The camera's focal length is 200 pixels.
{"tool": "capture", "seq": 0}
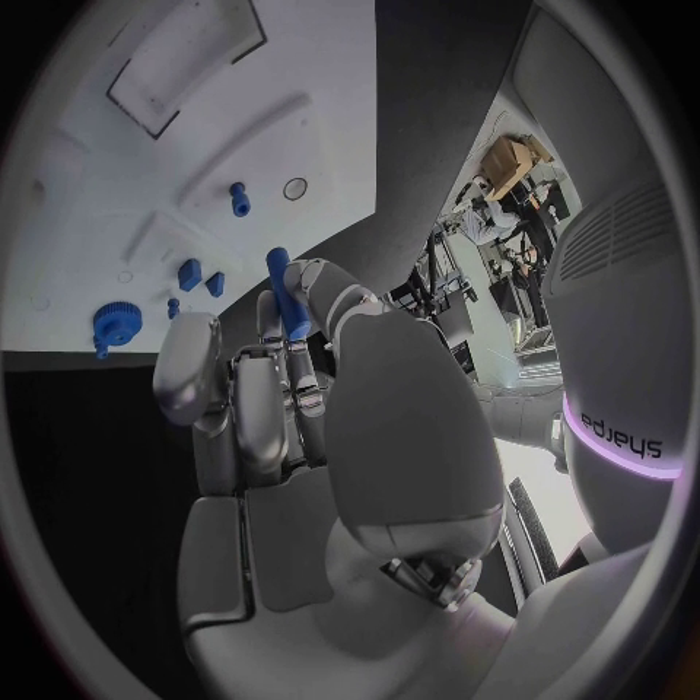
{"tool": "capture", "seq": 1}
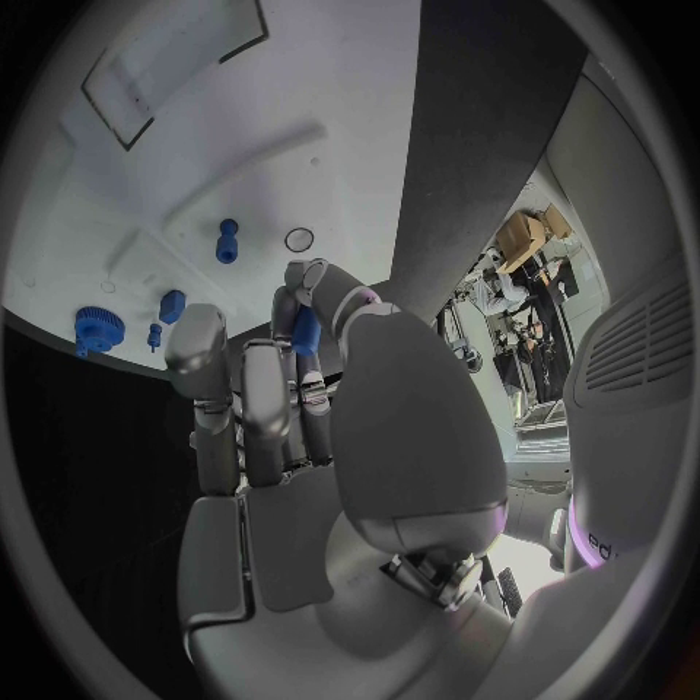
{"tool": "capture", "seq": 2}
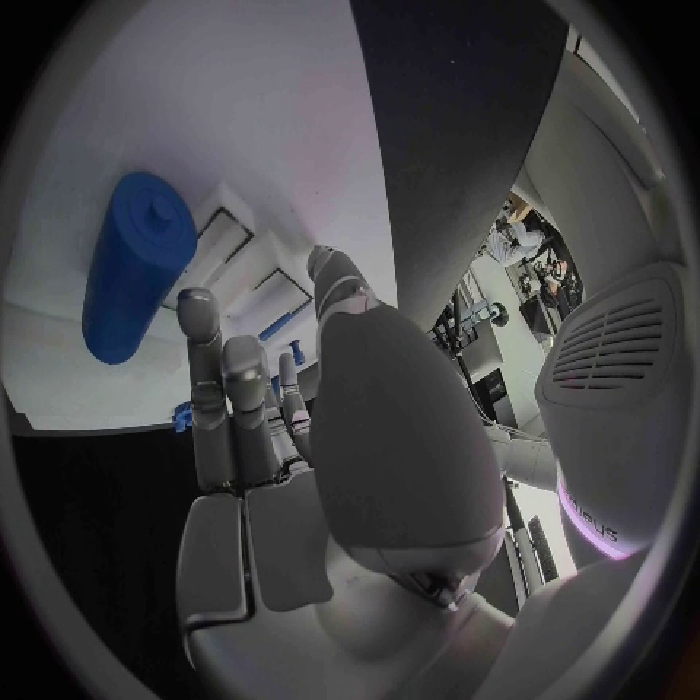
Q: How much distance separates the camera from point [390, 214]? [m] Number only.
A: 0.12
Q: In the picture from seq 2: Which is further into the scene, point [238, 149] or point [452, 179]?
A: point [452, 179]
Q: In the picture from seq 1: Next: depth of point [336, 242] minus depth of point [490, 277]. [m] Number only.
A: -1.79
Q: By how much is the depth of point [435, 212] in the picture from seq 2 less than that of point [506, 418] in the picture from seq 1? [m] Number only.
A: 2.23
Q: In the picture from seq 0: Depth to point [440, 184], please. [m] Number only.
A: 0.23
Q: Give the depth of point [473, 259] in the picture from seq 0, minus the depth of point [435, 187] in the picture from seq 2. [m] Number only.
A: 2.45
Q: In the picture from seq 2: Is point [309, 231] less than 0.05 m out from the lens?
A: No
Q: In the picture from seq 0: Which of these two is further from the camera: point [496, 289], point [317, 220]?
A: point [496, 289]
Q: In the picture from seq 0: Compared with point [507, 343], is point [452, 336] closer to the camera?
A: Yes
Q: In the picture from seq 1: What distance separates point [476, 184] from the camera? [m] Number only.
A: 0.13
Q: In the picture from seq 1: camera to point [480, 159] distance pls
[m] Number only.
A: 0.11
